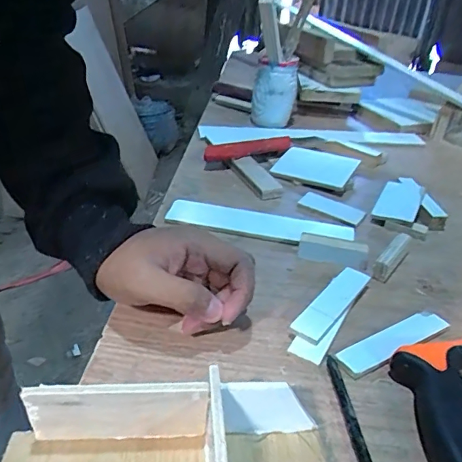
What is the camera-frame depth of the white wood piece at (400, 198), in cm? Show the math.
Edge pixels: (375, 204), (421, 204)
Physical size across the line of sight ≈ 5.2 cm
Size in pixels = 421 − 375 = 46 px
Focal length ≈ 480 px
Depth = focal length × physical size ÷ size in pixels = 480 × 5.2 ÷ 46 = 54.3 cm
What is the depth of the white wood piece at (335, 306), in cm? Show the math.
Edge pixels: (357, 270), (301, 337)
Physical size across the line of sight ≈ 6.9 cm
Size in pixels = √((357 − 301)² + (337 − 270)²) = 87 px
Depth = focal length × physical size ÷ size in pixels = 480 × 6.9 ÷ 87 = 38.1 cm
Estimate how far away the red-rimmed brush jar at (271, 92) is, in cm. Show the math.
Edge pixels: (266, 57), (263, 127)
Physical size across the line of sight ≈ 10.9 cm
Size in pixels = √((266 − 263)² + (127 − 57)²) = 70 px
Depth = focal length × physical size ÷ size in pixels = 480 × 10.9 ÷ 70 = 74.7 cm
